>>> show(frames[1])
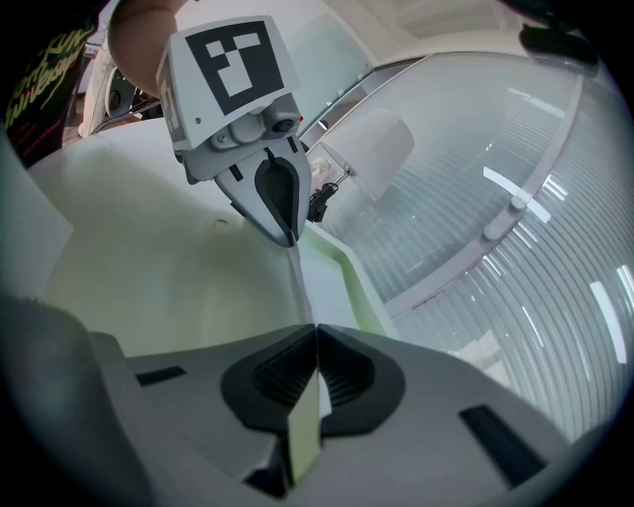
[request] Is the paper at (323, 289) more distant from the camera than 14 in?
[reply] Nope
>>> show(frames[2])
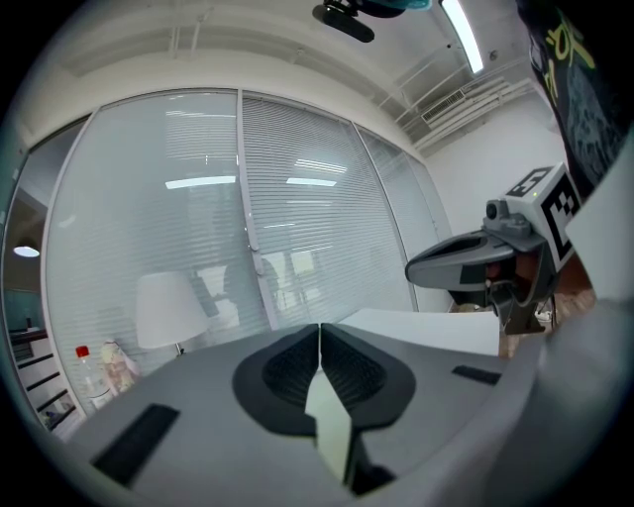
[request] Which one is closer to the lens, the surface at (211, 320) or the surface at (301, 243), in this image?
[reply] surface at (211, 320)
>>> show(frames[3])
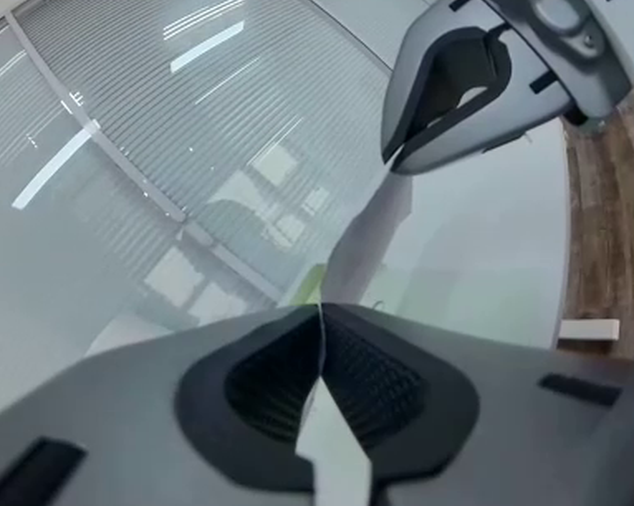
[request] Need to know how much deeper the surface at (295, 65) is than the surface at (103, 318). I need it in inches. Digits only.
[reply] 7.2
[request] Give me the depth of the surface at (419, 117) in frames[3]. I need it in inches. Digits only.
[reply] 4.9
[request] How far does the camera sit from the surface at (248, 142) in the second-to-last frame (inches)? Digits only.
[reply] 23.2
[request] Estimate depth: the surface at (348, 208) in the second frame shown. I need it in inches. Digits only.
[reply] 32.3
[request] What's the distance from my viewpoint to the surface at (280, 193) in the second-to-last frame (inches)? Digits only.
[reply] 24.6
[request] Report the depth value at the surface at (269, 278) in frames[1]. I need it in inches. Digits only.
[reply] 7.2
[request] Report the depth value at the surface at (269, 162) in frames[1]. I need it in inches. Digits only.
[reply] 4.6
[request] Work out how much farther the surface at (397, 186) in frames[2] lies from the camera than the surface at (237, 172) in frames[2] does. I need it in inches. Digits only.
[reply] 26.8
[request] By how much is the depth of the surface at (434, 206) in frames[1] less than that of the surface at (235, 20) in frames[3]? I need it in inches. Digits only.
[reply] 12.3
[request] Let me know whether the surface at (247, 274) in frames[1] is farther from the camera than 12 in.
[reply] Nope
